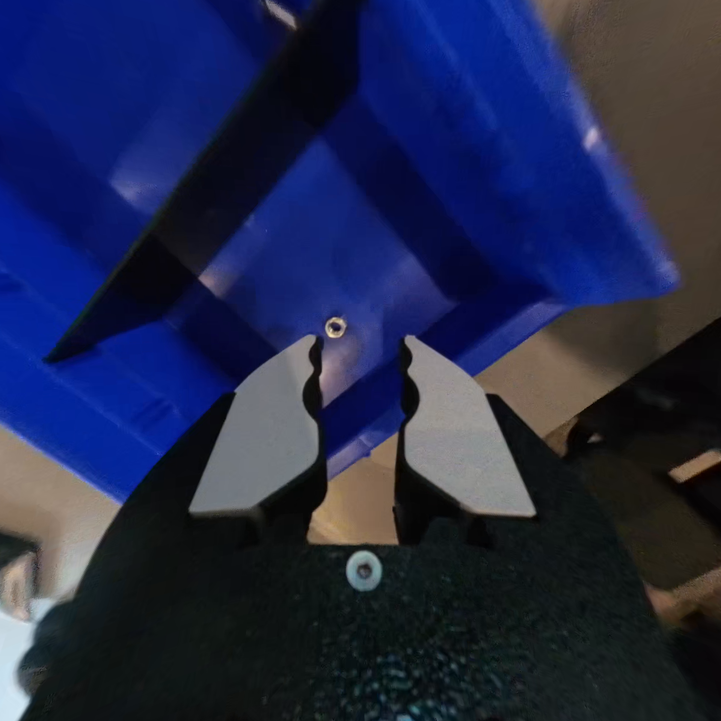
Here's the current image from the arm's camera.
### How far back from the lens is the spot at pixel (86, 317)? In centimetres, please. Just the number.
13.3

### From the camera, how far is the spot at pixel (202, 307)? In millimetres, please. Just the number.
206

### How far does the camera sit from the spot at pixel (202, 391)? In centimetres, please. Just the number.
20.0

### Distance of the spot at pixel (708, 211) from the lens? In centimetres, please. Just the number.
17.4

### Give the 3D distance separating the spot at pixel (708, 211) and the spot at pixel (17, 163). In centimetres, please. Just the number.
40.6

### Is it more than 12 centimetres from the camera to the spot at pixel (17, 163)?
Yes

